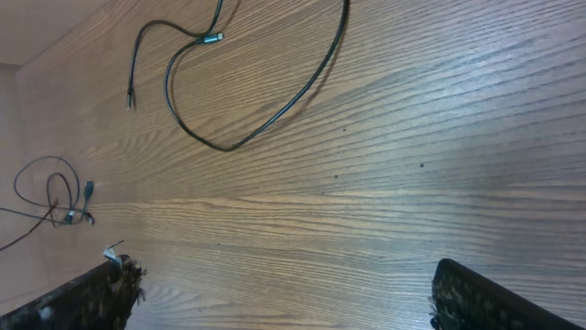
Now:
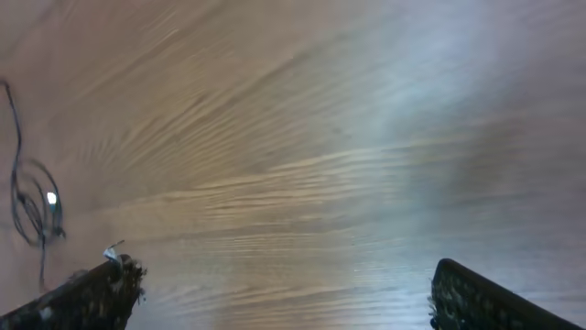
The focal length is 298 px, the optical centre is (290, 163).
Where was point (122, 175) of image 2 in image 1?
[164, 171]
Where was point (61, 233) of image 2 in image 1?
[90, 218]
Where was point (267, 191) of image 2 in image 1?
[325, 216]
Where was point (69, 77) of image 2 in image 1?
[126, 64]
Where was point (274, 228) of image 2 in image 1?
[325, 257]
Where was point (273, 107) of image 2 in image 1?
[348, 128]
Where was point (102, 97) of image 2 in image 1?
[157, 89]
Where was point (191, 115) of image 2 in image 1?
[252, 122]
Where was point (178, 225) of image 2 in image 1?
[215, 233]
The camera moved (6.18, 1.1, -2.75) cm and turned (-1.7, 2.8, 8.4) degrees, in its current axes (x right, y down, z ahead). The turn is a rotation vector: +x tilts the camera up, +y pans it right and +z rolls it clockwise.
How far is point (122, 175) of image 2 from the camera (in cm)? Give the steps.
Same point in image 1: (164, 171)
Lens distortion: small
Corrected for the turn = (164, 171) rotated by (1.7, -2.8, -8.4) degrees = (149, 182)
Parallax in x = 149 - 122 = 27 px
Pixels from centre = 149 - 290 = -141 px
Depth = (focal length * move right - pixels from centre * move ahead) / parallax = (298 * 6.18 - (-141) * (-2.75)) / 27 = (1841.64 - 387.75) / 27 = 1453.89 / 27 = 53.8 cm
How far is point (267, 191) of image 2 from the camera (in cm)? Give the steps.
Same point in image 1: (325, 216)
Lens distortion: small
Corrected for the turn = (325, 216) rotated by (1.7, -2.8, -8.4) degrees = (317, 202)
Parallax in x = 317 - 267 = 50 px
Pixels from centre = 317 - 290 = 27 px
Depth = (focal length * move right - pixels from centre * move ahead) / parallax = (298 * 6.18 - 27 * (-2.75)) / 50 = (1841.64 - (-74.25)) / 50 = 1915.89 / 50 = 38.3 cm
